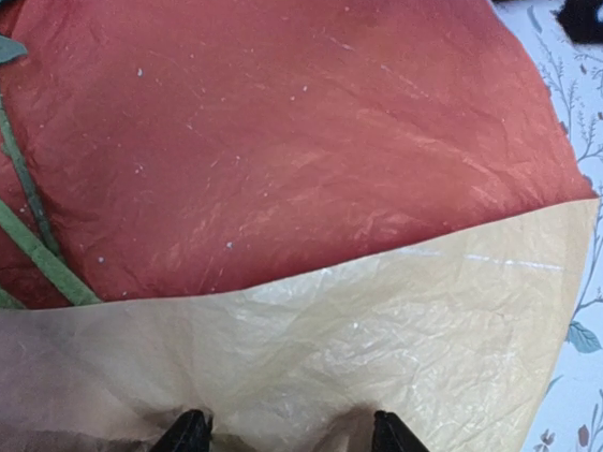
Is the claim 'the paper at pixel (439, 331) is not on the right side of the photo' correct?
no
Pushing it toward the image centre, which direction does the paper at pixel (439, 331) go: right or left?
left
